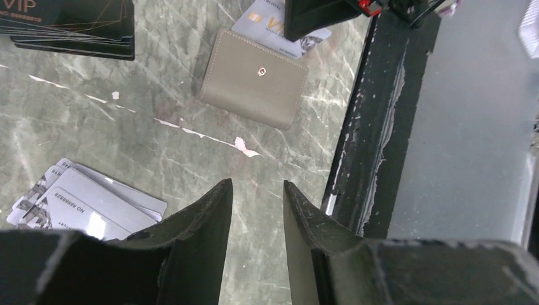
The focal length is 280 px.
width of the card holder @ (253, 82)?

10 cm

What is the distance between the camera and the card holder @ (253, 82)?

28 cm

